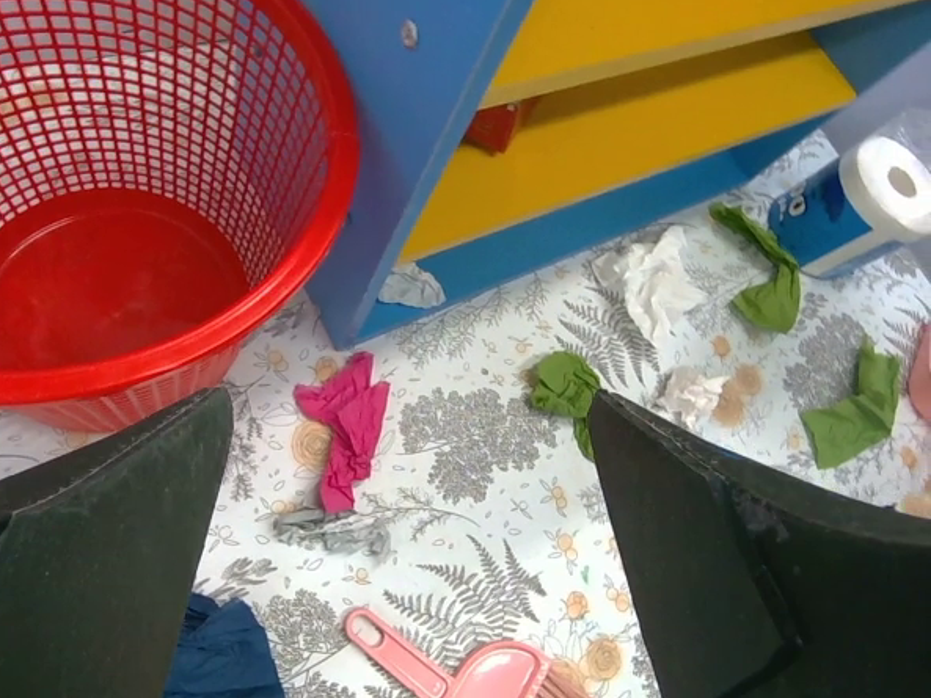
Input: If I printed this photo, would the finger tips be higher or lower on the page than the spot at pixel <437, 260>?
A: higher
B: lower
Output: B
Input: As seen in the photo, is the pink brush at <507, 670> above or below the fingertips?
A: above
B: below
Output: B
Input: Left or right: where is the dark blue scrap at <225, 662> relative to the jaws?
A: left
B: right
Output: A
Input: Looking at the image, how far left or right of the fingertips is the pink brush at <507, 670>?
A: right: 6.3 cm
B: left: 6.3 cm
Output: A
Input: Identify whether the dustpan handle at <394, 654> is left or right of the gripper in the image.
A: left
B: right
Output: A
